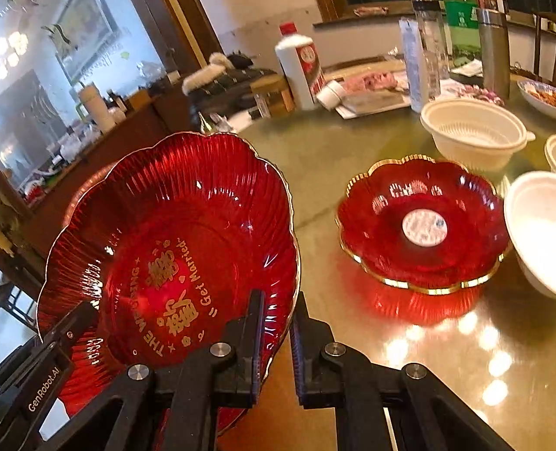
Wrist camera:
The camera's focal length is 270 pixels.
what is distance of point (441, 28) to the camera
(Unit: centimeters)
The camera is separated from point (441, 28) by 39.2 cm.
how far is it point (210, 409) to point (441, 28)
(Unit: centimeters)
From point (210, 409) to point (441, 28) it is 70.8 cm.
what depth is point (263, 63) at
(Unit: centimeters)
The distance from the camera to point (263, 63) comes out to 165.7 cm.
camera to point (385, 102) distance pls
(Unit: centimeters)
In this image, the depth of point (385, 102) is roughly 41.8 cm.
